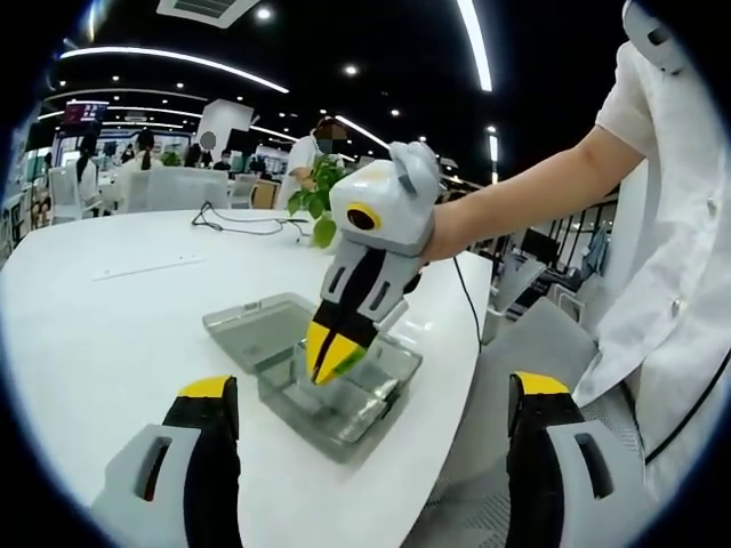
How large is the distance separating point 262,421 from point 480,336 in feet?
1.457

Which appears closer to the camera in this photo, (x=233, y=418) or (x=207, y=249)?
(x=233, y=418)

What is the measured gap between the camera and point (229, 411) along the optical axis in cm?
7.0

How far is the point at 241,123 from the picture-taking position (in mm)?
4215

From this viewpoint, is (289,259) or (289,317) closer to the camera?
(289,317)

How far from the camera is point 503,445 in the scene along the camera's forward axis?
0.169 m

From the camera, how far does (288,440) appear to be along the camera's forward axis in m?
0.169

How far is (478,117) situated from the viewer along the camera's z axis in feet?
10.675

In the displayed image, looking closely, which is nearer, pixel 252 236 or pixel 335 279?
pixel 335 279

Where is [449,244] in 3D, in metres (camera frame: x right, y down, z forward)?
(0.078, -0.027, 0.229)

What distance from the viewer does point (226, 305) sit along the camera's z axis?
334mm

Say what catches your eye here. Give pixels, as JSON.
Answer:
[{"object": "box", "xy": [335, 429]}]

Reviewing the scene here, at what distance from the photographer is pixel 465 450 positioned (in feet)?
0.634

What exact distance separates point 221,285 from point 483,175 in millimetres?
5881

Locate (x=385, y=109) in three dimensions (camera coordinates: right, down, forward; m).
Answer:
(0.289, -3.229, 3.965)

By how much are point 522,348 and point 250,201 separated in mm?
3281

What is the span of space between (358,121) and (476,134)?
2609 millimetres

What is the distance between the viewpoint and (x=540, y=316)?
1.012 ft
